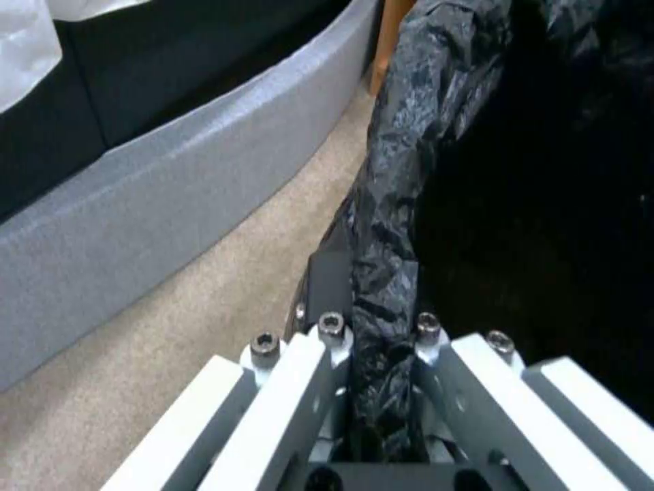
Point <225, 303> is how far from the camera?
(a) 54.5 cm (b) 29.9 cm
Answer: a
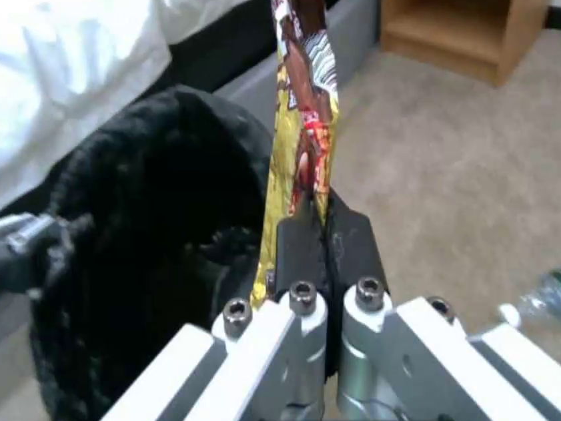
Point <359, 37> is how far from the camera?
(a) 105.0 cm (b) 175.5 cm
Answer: a
